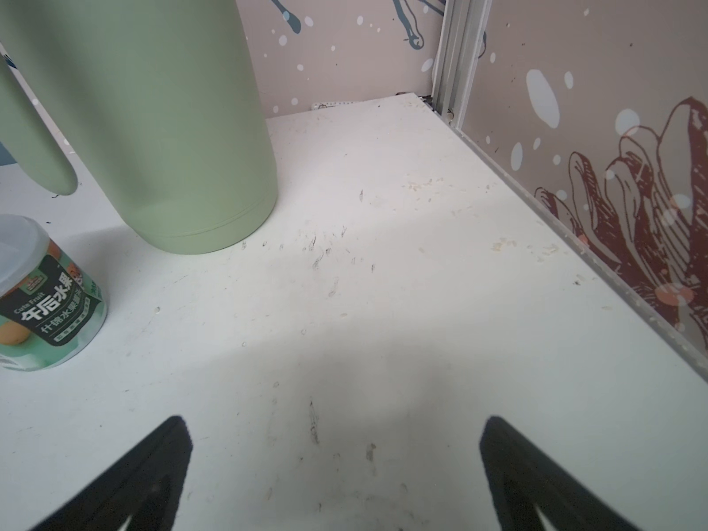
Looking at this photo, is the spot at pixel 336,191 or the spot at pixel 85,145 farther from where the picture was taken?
spot at pixel 336,191
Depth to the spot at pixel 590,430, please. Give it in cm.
16.7
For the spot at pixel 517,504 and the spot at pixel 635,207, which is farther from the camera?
spot at pixel 635,207
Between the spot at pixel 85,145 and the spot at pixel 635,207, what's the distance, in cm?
40.6
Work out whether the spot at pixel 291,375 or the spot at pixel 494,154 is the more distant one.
spot at pixel 494,154
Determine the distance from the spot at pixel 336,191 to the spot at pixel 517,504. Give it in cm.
25.5
